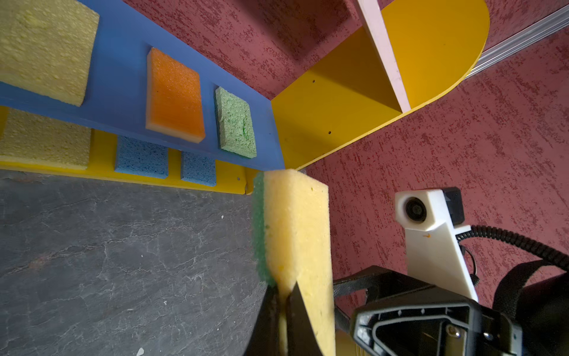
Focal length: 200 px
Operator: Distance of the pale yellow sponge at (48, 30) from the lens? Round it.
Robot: 19 cm, roughly.
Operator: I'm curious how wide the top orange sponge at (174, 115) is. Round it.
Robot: The top orange sponge at (174, 115): about 7 cm.
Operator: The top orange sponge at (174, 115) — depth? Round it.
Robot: I'd estimate 27 cm.
